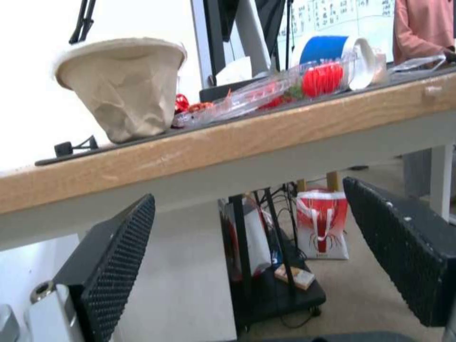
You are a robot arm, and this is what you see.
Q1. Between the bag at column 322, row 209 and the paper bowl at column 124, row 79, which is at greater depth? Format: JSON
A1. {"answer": "bag"}

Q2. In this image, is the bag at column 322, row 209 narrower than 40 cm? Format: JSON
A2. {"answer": true}

